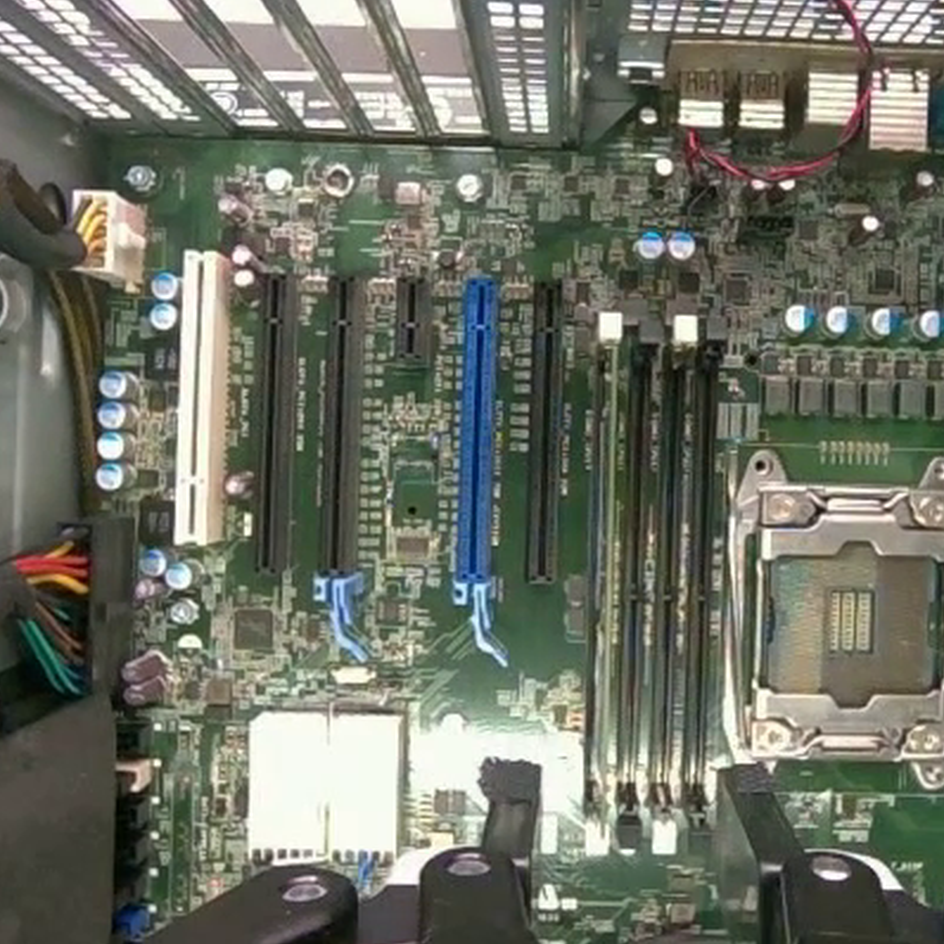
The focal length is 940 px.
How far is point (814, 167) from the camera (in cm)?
26.9
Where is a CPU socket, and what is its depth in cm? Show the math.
Location: (852, 651)
Edge pixels: (851, 756), (862, 486)
Apparent size = sqrt((862 - 851)**2 + (756 - 486)**2) = 270 px
True size ~ 8.3 cm
Depth = focal length * true size / apparent size = 940 * 8.3 / 270 = 28.9 cm
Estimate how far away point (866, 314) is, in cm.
28.8
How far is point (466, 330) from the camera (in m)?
0.278
